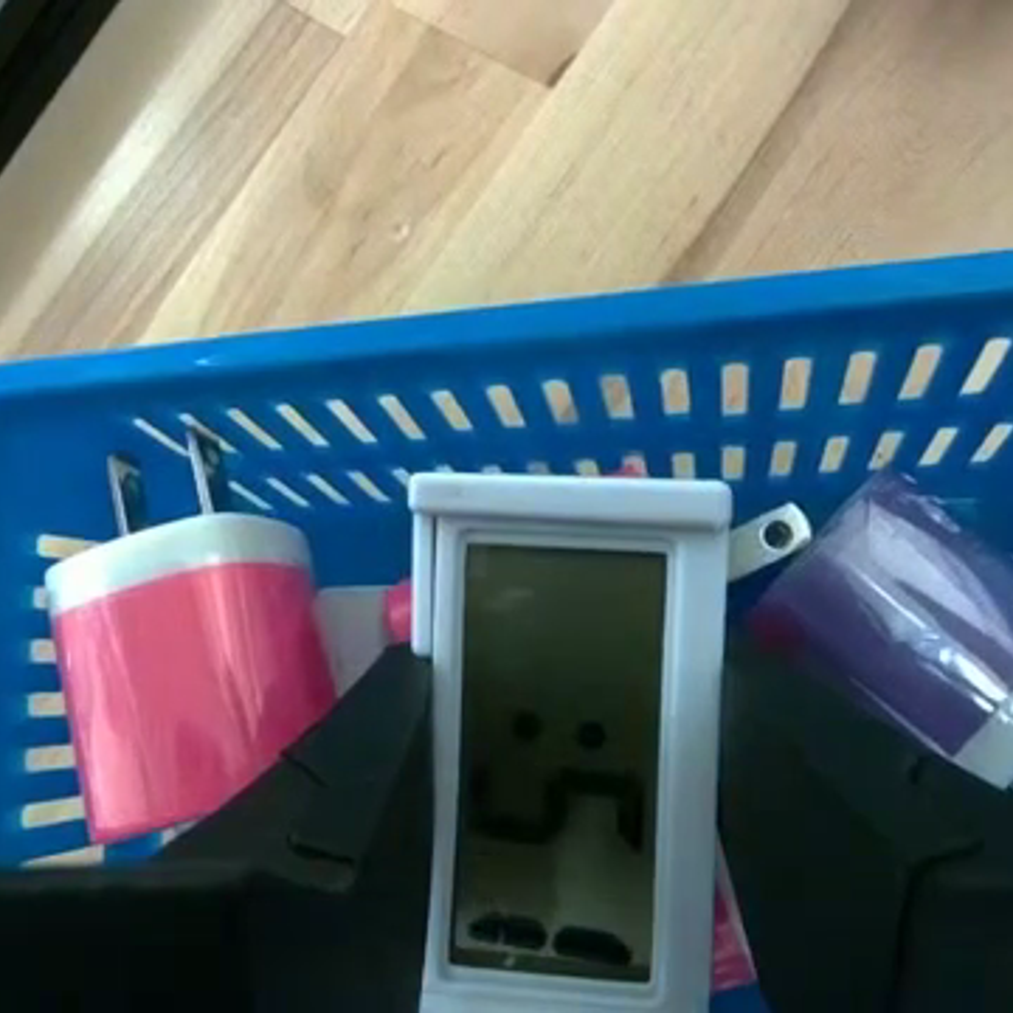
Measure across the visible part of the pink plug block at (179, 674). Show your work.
Real span ≈ 3.1 cm
Edge pixels: (64, 698), (326, 644)
Span in pixels = √((326 − 64)² + (698 − 644)²) = 268 px
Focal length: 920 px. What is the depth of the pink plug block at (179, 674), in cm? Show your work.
Distance from the camera = focal length × real span / span in pixels = 920 × 3.1 / 268 = 10.6 cm
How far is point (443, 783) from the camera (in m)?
0.092
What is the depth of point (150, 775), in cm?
10.5
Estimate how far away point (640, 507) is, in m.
0.089
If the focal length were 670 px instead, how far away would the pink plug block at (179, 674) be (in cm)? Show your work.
Distance from the camera = focal length × real span / span in pixels = 670 × 3.1 / 268 = 7.8 cm
